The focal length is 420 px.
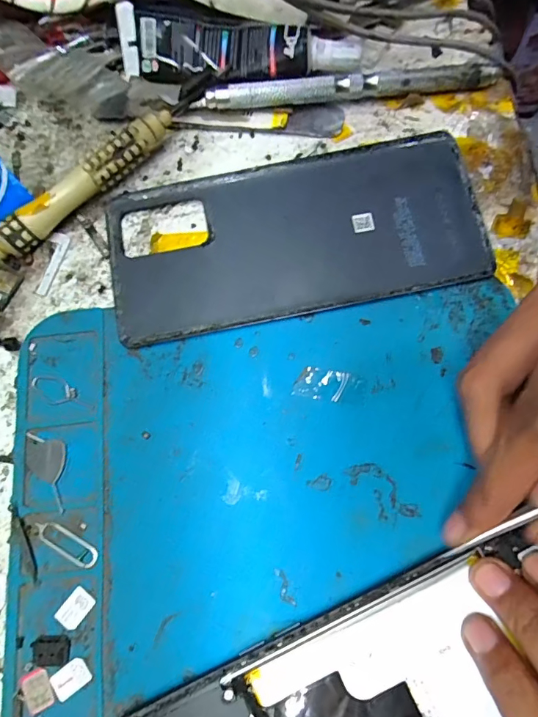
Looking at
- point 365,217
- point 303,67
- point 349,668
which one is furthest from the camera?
point 303,67

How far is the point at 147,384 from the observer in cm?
16.9

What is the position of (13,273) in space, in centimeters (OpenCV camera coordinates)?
(-10.7, -3.5, 19.3)

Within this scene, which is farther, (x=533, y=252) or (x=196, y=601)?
(x=533, y=252)

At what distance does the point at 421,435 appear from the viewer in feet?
0.498

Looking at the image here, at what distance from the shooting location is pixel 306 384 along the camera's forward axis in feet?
0.534

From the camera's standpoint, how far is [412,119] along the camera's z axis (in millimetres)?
200

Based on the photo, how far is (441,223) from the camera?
177 mm

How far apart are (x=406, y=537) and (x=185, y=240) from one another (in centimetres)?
14.9

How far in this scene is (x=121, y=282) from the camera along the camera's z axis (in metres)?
0.184

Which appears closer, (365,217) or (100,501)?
(100,501)

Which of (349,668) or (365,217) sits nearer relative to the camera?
(349,668)

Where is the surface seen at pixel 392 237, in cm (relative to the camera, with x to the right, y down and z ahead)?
(5.3, -5.0, 17.8)

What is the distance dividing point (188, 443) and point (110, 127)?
154mm

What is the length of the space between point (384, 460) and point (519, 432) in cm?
4.9

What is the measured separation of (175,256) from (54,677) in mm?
160

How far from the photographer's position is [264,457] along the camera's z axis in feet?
0.508

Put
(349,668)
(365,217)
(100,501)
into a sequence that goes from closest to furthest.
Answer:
1. (349,668)
2. (100,501)
3. (365,217)

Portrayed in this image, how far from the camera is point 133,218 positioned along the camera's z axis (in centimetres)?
19.7

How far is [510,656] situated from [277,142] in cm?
21.6

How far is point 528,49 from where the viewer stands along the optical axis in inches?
41.72

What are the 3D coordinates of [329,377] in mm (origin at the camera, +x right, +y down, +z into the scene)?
(24, 8, 162)

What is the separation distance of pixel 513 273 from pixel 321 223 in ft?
0.268
